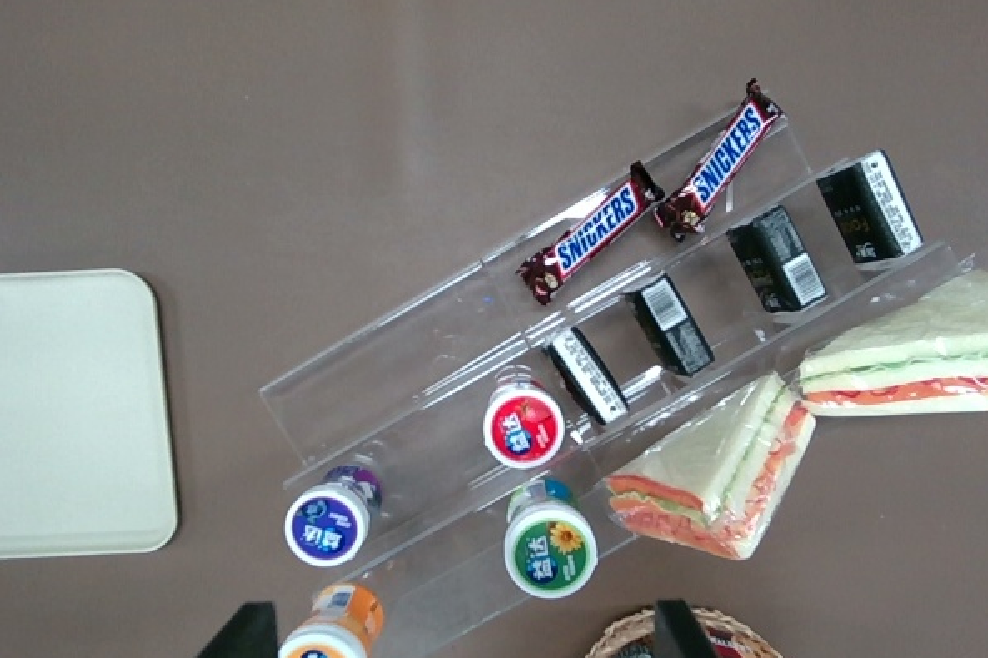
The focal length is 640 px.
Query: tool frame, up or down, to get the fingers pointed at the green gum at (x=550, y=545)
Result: Down.
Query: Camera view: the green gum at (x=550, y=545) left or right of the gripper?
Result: Right.
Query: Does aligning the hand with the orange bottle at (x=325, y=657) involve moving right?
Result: Nope.
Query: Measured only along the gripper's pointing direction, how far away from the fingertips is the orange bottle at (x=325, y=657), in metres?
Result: 0.210 metres.
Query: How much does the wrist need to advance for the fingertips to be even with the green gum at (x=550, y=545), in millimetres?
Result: 218 millimetres.
